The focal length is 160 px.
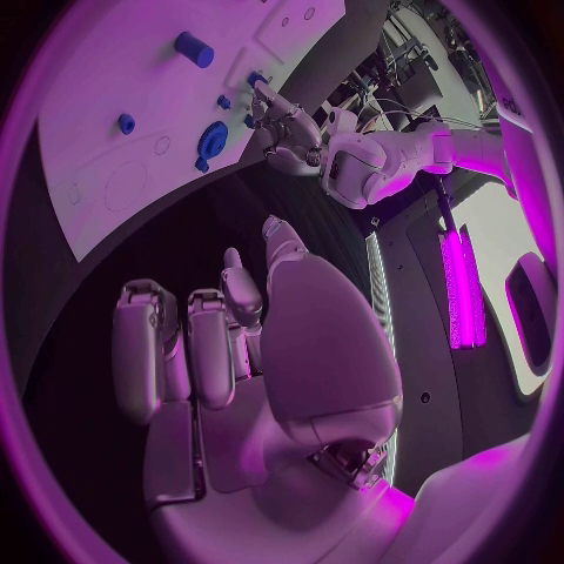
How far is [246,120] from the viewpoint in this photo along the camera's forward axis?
0.249 meters

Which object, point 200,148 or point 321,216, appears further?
point 321,216

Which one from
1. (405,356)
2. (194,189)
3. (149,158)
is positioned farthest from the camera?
(405,356)

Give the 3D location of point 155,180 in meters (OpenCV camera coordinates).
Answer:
(-0.178, -0.118, 0.171)

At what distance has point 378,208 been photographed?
225.7cm

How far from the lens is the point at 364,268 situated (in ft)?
6.566

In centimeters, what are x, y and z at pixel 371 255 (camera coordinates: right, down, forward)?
(145.9, -32.6, 220.0)

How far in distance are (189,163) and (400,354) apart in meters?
1.684

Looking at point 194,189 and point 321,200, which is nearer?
point 194,189

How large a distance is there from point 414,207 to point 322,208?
182.6cm

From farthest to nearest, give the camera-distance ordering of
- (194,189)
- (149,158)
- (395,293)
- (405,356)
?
(395,293) > (405,356) > (194,189) > (149,158)

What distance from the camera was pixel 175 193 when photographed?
10.03 inches

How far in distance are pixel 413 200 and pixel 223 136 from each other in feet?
10.493

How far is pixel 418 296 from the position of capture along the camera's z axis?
1.240 m

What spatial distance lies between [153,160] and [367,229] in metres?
2.899

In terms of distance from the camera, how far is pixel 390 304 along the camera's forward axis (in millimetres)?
1482

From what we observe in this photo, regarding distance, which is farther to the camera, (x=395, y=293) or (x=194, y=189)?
(x=395, y=293)

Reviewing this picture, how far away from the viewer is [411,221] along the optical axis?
1.852 meters

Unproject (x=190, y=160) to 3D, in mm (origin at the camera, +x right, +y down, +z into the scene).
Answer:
(-147, -164, 214)

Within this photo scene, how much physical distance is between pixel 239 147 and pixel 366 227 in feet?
8.783

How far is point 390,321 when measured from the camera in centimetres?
137.8

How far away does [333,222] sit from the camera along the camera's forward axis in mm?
1715

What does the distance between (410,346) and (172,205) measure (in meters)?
1.723
